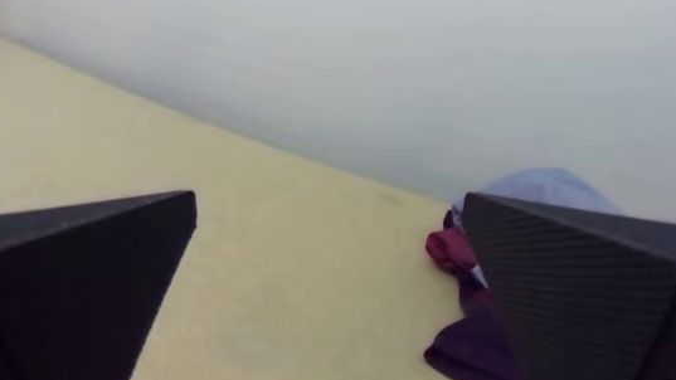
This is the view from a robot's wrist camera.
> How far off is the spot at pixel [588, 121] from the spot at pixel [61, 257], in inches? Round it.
26 in
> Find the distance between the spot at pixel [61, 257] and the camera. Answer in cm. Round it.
6 cm
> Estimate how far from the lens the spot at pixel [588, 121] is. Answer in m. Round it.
0.56 m
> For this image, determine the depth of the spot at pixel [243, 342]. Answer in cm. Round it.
27 cm
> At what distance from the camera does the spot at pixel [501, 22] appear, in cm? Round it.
53 cm
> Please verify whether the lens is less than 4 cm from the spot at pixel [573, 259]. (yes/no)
no
